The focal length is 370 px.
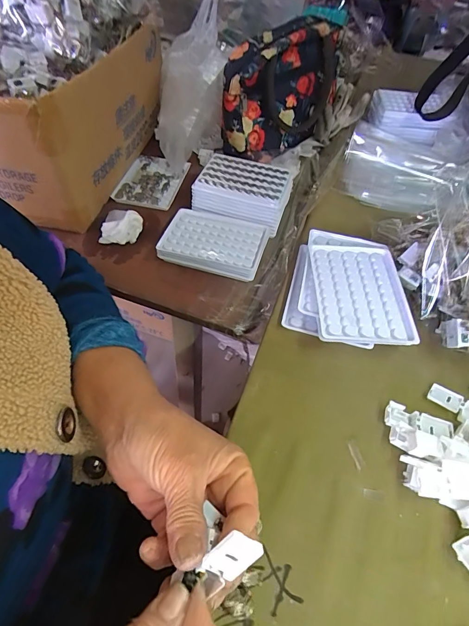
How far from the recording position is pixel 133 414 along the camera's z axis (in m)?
0.250

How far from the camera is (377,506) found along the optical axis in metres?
0.288

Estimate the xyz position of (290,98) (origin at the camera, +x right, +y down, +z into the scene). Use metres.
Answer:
(0.086, -0.331, 0.574)

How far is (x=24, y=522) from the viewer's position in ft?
0.816

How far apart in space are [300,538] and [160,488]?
12.1cm

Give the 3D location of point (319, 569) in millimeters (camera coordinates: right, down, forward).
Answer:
(60, 181, 262)

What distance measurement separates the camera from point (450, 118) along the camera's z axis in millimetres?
566

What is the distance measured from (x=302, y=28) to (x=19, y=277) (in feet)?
1.849

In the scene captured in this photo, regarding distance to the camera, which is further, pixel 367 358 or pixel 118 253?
pixel 118 253

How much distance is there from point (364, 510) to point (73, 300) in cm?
30.0

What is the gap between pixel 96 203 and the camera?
52.0cm

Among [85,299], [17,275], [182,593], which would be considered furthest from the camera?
[85,299]

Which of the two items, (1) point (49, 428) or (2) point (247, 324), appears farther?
(2) point (247, 324)

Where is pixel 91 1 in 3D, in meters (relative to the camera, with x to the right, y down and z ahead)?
(-0.170, -0.369, 0.441)

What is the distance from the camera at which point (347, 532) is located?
27.6 cm

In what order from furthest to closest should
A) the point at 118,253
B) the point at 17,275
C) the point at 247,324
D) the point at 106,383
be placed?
the point at 118,253 > the point at 247,324 > the point at 106,383 > the point at 17,275

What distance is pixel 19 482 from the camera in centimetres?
25.0

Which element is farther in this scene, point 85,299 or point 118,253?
point 118,253

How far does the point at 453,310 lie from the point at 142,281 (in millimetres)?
352

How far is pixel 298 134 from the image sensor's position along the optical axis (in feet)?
2.017

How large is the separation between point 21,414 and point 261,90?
1.722 ft

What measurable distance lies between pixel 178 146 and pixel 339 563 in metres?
0.558

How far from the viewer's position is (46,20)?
0.424 meters
